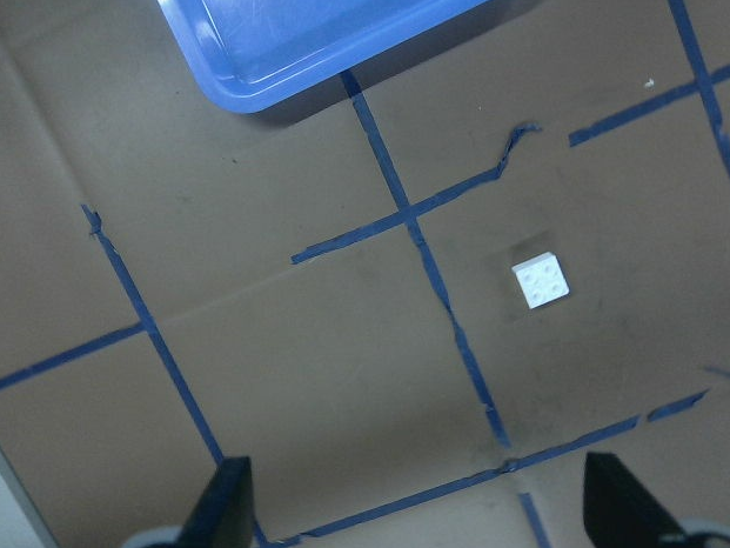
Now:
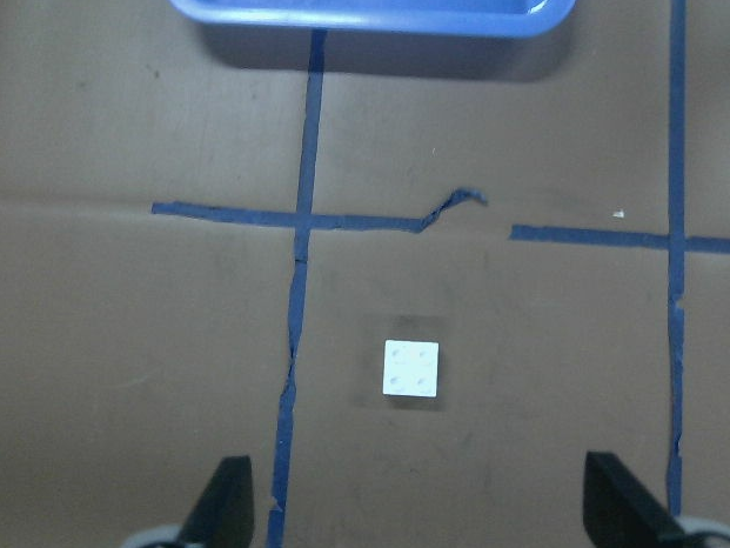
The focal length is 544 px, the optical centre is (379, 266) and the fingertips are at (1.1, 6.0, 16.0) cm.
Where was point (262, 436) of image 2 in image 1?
[456, 371]
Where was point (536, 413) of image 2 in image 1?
[642, 264]
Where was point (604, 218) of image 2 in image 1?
[639, 92]
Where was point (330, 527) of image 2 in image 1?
[531, 403]
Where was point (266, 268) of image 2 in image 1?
[398, 261]
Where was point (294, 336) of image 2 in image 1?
[444, 297]
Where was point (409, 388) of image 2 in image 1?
[548, 296]
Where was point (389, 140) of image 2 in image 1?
[441, 118]
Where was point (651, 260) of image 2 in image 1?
[688, 107]
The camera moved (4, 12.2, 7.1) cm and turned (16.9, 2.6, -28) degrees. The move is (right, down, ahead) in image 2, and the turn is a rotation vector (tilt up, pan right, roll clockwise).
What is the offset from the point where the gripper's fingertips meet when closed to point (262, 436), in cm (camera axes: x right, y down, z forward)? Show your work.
Match in image 1: (456, 371)
Lens distortion: small
With the camera's turn undone = (456, 371) rotated by (-16.9, -2.6, 28) degrees = (333, 568)
Shift in y = 568 - 436 = 132 px
Pixels from centre = 568 - 266 = 302 px
Depth = (focal length × move down - pixels from centre × move ahead) / shift = (544 × 12.2 - 302 × 7.1) / 132 = (6636.8 - 2144.2) / 132 = 4492.6 / 132 = 34.0 cm
Right of the camera = (x - centre x) × depth / focal length = (262 - 379) × 34.0 / 544 = -7.3 cm
Down from the camera = (y - centre y) × depth / focal length = (436 - 266) × 34.0 / 544 = 10.6 cm
From the fingertips = (right, down, depth) - fingertips = (-7.3, 10.6, 34.0) - (1.1, 6.0, 16.0) = (-8.4, 4.6, 18.0) cm
Between the fingers? no
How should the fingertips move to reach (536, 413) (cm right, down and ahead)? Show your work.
Match in image 1: (642, 264)
Lens distortion: small
With the camera's turn undone = (642, 264) rotated by (-16.9, -2.6, 28) degrees = (561, 549)
Shift in y = 549 - 413 = 136 px
Pixels from centre = 549 - 266 = 283 px
Depth = (focal length × move down - pixels from centre × move ahead) / shift = (544 × 12.2 - 283 × 7.1) / 136 = (6636.8 - 2009.3) / 136 = 4627.5 / 136 = 34.0 cm
Right of the camera = (x - centre x) × depth / focal length = (536 - 379) × 34.0 / 544 = 9.8 cm
Down from the camera = (y - centre y) × depth / focal length = (413 - 266) × 34.0 / 544 = 9.2 cm
From the fingertips = (right, down, depth) - fingertips = (9.8, 9.2, 34.0) - (1.1, 6.0, 16.0) = (8.7, 3.2, 18.0) cm
Between the fingers? no
